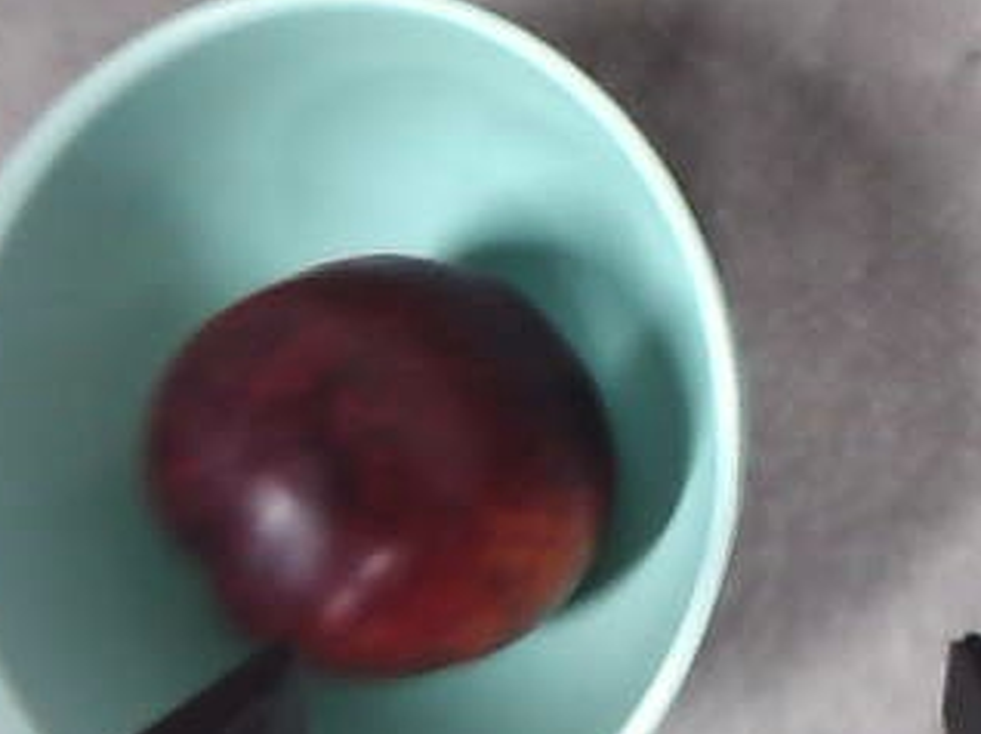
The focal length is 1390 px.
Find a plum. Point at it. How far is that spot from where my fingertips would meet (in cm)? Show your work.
Where the fingertips would meet: pixel (631, 687), depth ≈ 12.3 cm
Plum: pixel (384, 461), depth ≈ 17.7 cm
Ahead = object depth - fingertip depth = 17.7 - 12.3 = 5.4 cm
Right of the fingertips ≈ -3.1 cm
Down from the fingertips ≈ -1.6 cm
Total distance = √(ahead² + right² + down²) = √(5.4² + (-3.1)² + (-1.6)²) = 6.4 cm
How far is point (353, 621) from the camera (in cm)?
17.9
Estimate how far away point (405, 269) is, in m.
0.20
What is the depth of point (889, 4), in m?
0.22
